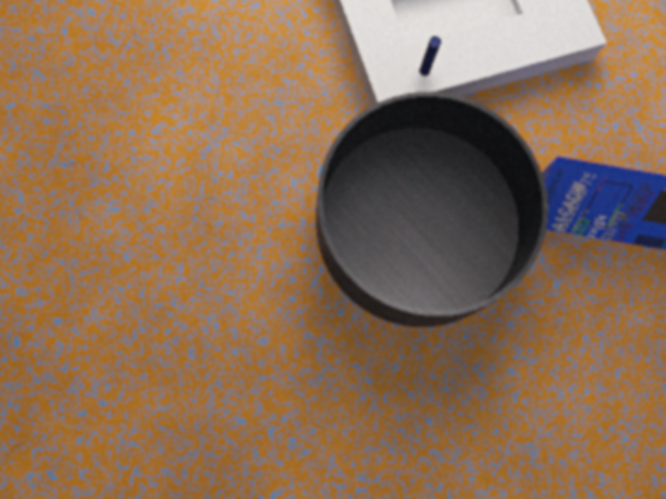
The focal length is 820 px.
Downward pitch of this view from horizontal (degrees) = 77
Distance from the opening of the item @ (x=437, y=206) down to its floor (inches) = 1.7
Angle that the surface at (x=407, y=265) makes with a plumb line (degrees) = 90
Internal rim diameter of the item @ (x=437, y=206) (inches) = 4.3
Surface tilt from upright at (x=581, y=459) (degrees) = 90
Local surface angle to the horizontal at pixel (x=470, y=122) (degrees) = 89
